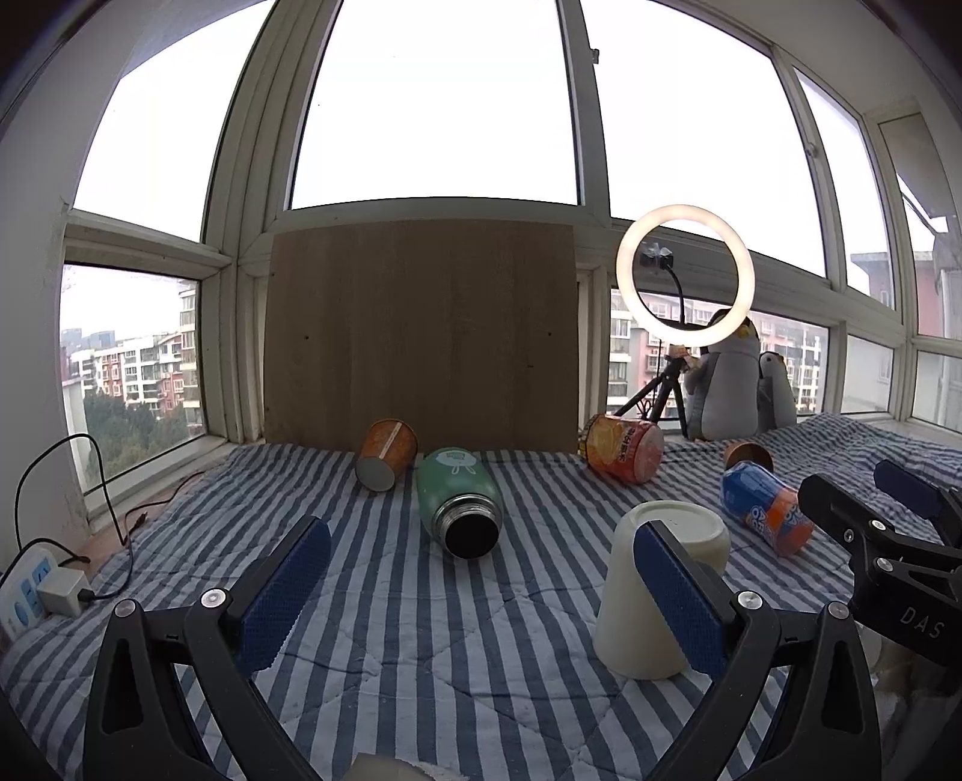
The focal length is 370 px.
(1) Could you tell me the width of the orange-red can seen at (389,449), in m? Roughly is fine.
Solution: 0.06 meters, roughly.
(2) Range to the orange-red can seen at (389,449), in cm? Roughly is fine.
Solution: About 43 centimeters.
